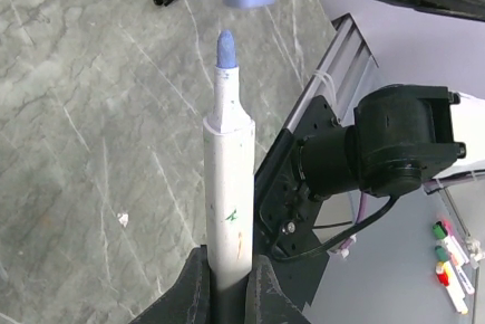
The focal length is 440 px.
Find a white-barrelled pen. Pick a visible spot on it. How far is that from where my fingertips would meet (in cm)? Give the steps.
Where the fingertips would meet: at (237, 262), depth: about 14.9 cm
White-barrelled pen: at (230, 140), depth: about 9.9 cm
Forward = object depth - fingertip depth = 9.9 - 14.9 = -5.0 cm
Right of the fingertips: about 0.0 cm
Down from the fingertips: about -3.4 cm
Total distance = sqrt(forward^2 + right^2 + down^2) = sqrt((-5.0)^2 + 0.0^2 + (-3.4)^2) = 6.0 cm
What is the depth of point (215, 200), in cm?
10.8
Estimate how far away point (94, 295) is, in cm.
26.9
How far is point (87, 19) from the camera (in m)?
0.30
